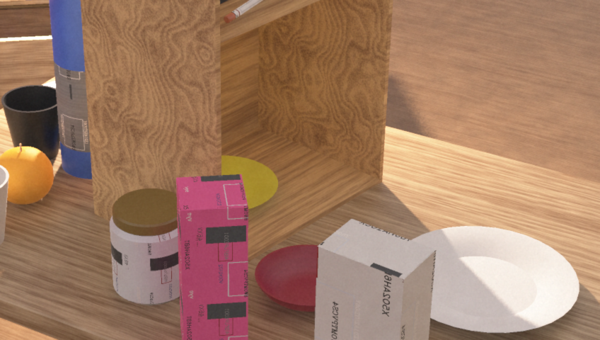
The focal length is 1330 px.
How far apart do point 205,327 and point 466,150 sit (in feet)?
1.894

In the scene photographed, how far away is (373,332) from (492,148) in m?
1.874

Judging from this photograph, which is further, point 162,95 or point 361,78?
point 361,78

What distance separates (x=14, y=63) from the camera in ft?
7.748

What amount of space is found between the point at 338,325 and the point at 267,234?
1.005 feet

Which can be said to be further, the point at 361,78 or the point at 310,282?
the point at 361,78

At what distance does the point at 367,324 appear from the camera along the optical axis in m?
1.303

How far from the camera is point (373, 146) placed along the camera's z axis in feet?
5.641

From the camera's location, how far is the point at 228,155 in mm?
1782

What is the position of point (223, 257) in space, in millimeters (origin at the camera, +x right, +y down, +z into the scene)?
(-78, 89, 1346)

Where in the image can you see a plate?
[497,280]

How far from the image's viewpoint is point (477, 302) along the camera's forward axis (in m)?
1.504

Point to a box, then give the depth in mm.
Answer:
(213, 257), 1344 mm

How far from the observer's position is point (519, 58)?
3.565 meters

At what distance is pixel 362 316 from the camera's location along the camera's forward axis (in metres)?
1.303

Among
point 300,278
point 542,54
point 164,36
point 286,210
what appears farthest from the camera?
point 542,54

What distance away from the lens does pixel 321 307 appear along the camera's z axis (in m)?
1.330

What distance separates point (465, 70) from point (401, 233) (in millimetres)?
1915

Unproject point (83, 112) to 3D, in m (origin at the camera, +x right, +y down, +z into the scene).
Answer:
(-0.275, -0.072, 1.684)
